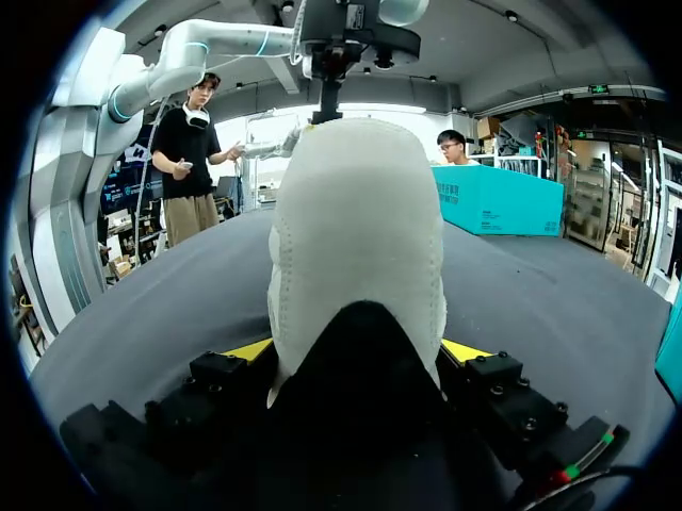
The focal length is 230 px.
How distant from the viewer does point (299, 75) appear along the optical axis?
11.134ft

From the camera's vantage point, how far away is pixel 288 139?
1440 millimetres

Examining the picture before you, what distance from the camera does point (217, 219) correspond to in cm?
133.1

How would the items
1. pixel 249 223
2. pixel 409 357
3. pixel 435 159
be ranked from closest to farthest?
pixel 409 357 → pixel 249 223 → pixel 435 159

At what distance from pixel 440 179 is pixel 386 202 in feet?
1.780

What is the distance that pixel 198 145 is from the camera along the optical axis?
988 mm

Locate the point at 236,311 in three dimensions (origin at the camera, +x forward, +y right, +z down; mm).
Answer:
(173, -107, 43)

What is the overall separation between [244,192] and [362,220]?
228.7 cm

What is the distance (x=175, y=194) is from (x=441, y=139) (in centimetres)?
181.5

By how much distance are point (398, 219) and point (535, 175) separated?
369.9cm

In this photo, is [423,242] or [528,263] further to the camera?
[528,263]

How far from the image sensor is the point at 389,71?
141.24 inches

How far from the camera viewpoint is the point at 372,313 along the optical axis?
0.069m

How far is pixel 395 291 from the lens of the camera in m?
0.073

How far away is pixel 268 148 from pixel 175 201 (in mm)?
979

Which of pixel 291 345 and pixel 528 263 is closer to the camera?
pixel 291 345

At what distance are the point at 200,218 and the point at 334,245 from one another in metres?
1.536

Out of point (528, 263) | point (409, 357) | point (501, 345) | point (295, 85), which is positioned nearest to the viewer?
point (409, 357)

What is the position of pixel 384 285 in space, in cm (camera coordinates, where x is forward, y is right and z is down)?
(7.3, 0.9, 0.8)

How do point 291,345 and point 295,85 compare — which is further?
point 295,85

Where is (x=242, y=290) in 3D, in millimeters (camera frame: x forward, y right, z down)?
(209, -119, 29)

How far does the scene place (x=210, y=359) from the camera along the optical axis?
2.63 inches

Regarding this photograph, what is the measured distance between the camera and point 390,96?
153.62 inches
